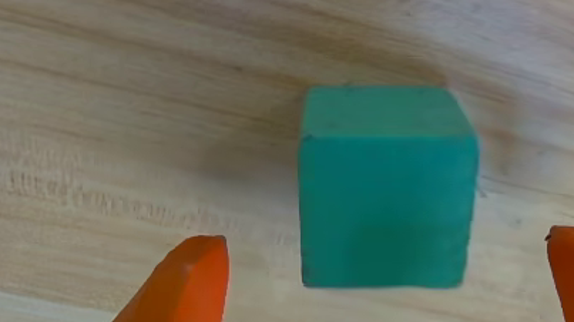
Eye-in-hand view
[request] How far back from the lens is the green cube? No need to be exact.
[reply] It's about 129 mm away.
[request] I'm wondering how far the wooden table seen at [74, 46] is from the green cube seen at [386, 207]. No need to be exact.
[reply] I'd say 95 mm.
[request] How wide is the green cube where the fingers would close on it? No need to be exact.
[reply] My estimate is 40 mm.
